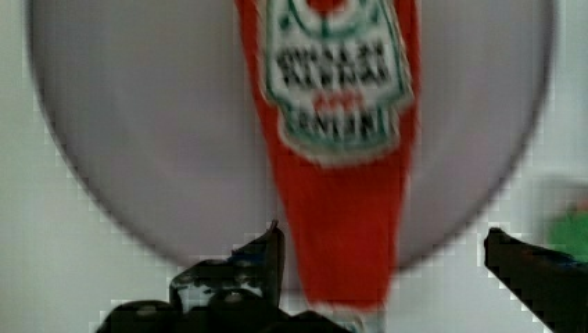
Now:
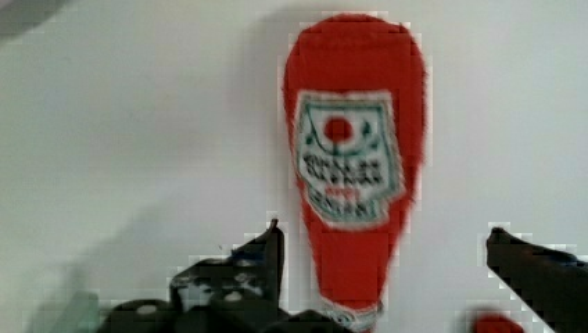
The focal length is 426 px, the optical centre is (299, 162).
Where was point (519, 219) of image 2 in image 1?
out of view
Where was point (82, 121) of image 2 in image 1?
out of view
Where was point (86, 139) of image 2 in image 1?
out of view
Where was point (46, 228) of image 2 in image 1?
out of view
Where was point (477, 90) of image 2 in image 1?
out of view
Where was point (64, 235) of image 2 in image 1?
out of view
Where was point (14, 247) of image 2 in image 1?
out of view
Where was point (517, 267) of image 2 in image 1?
on the gripper
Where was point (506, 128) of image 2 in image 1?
out of view
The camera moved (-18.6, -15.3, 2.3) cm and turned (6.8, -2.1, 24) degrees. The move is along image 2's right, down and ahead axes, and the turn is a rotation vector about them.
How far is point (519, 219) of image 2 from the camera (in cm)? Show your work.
Match in image 1: out of view, so can't triangulate
Depth ≈ 21.4 cm
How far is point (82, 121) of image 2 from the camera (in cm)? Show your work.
Match in image 1: out of view, so can't triangulate
Depth ≈ 22.9 cm
